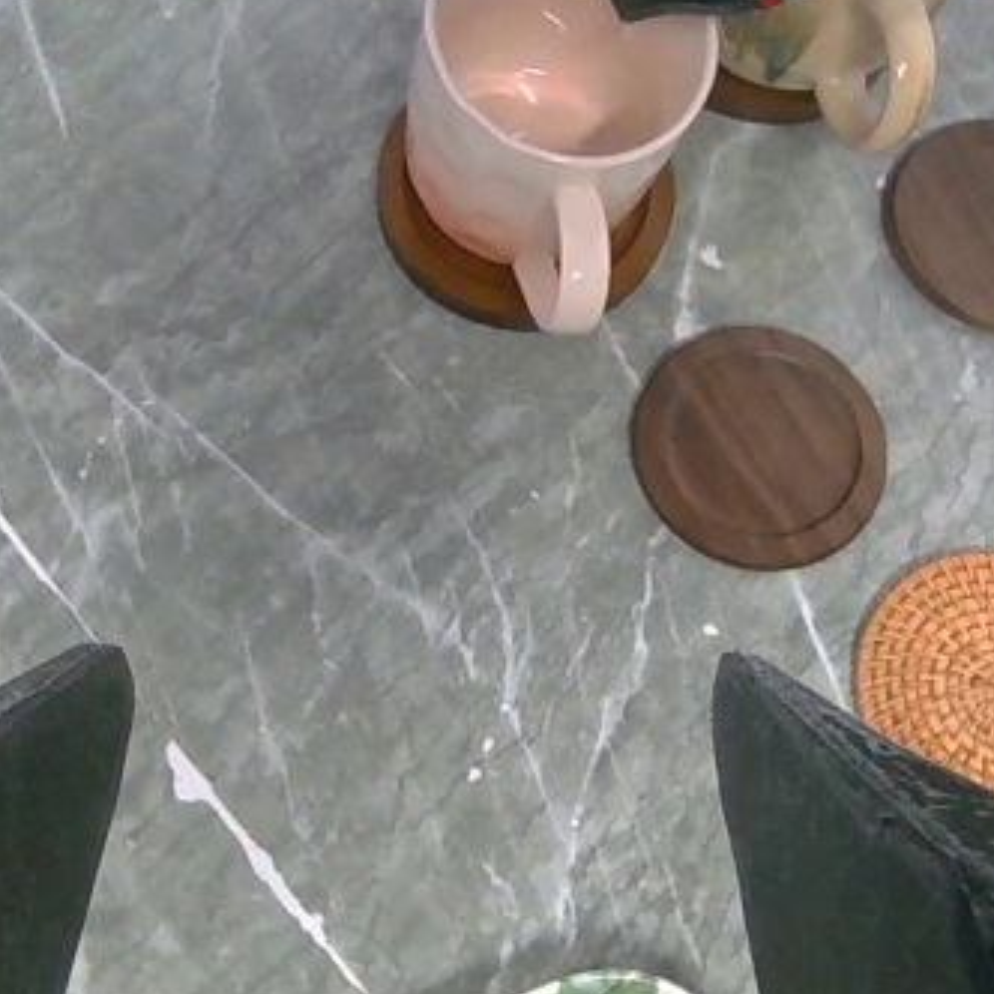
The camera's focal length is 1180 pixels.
[request] Suppose the tan-brown glazed mug near (857, 25) leans over sideways onto the pale pink ceramic mug near (549, 106). Which side of the tan-brown glazed mug near (857, 25) should be propped, left or right, camera's view?
[reply] left
[request] Knock the pale pink ceramic mug near (549, 106) into the tan-brown glazed mug near (857, 25): which way does the tan-brown glazed mug near (857, 25) go on camera, right or left?
[reply] right
